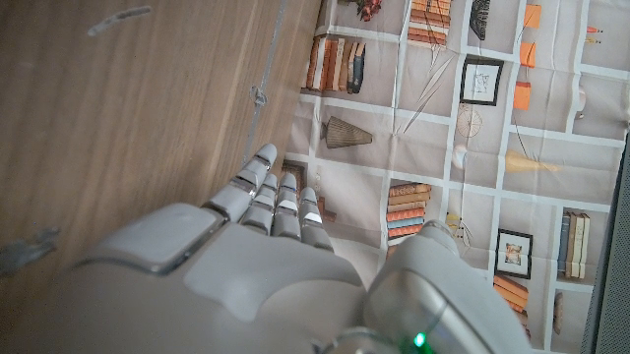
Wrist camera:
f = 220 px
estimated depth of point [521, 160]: 57.7 cm
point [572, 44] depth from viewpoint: 57.1 cm
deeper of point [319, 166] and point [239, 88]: point [319, 166]
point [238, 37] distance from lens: 21.5 cm
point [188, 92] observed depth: 16.3 cm
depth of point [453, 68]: 57.3 cm
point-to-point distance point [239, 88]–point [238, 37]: 4.5 cm
